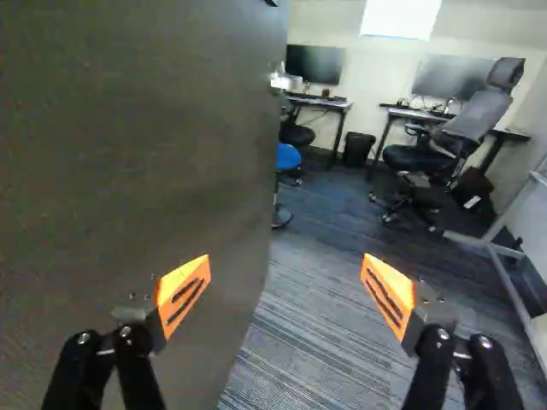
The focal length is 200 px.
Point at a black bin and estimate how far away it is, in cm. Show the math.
Pixel: (359, 149)
Opposite edges: (344, 148), (369, 152)
Size in the image = sqrt((369 - 344)**2 + (152 - 148)**2) = 25 px
Actual size ~ 32.1 cm
Depth = focal length * actual size / size in the image = 200 * 32.1 / 25 = 256.8 cm
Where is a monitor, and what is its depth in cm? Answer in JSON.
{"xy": [313, 63], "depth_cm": 242.0}
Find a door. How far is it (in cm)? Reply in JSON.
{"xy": [137, 163], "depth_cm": 22.0}
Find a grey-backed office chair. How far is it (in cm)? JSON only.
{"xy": [474, 115], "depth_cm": 143.4}
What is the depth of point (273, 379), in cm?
81.2
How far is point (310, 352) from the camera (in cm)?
90.2
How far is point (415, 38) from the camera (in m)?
2.090
